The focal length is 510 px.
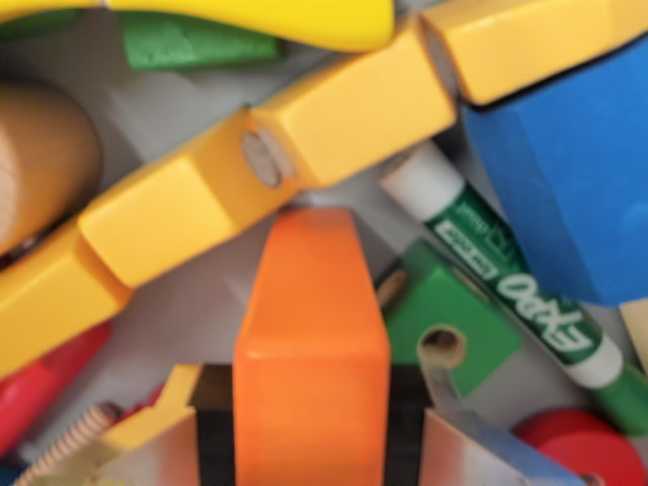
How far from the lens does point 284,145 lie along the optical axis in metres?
0.112

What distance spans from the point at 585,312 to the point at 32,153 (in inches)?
6.03

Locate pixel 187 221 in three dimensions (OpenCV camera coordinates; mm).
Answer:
(-31, -5, 110)

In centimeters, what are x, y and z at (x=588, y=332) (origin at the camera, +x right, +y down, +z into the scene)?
(7.6, 2.6, 15.2)

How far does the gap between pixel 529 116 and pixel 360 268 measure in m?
0.047

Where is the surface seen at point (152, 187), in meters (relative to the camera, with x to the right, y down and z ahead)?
(-0.037, -0.012, 0.107)

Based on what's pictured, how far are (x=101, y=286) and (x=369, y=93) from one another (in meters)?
0.071

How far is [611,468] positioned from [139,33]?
0.184m

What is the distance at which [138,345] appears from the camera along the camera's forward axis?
168mm

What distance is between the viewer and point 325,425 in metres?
0.081

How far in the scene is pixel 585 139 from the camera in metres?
0.105

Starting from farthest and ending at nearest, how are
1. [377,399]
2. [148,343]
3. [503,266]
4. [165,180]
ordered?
[148,343], [503,266], [165,180], [377,399]

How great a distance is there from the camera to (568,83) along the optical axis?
102 mm

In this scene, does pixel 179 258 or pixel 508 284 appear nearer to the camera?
pixel 179 258

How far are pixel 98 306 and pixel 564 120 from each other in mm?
107

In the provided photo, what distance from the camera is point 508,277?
0.476 ft

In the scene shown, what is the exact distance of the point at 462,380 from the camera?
0.139 metres

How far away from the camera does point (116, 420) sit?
0.172 metres

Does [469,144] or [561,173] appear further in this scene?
[469,144]

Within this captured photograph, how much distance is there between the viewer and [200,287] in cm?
16.3

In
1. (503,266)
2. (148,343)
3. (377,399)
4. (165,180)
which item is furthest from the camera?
(148,343)

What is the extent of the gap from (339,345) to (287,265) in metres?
0.032
